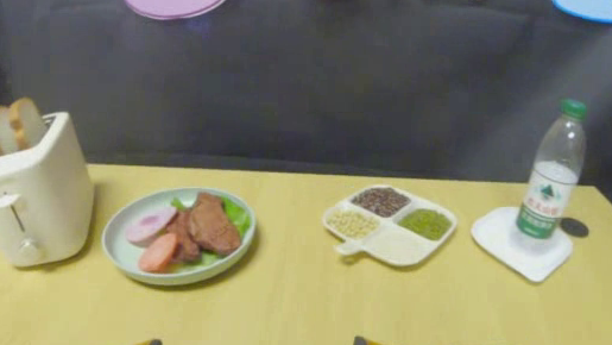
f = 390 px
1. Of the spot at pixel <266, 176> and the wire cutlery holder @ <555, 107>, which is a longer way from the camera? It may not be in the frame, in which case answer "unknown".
unknown
2. Where in the image can you see a pale green plate? It may not be in the frame, in which case answer "unknown".
<121, 249>
3. What distance separates the light wooden tabletop @ <306, 309> from the camera? Spell it out. It may not be in the frame, in which case answer "unknown".
thirty-nine centimetres
4. Using depth, how far is the white square coaster @ <508, 249> from the spot at pixel <426, 81>? Spell it out. It may not be in the frame, in which case answer "unknown".
thirty-six centimetres
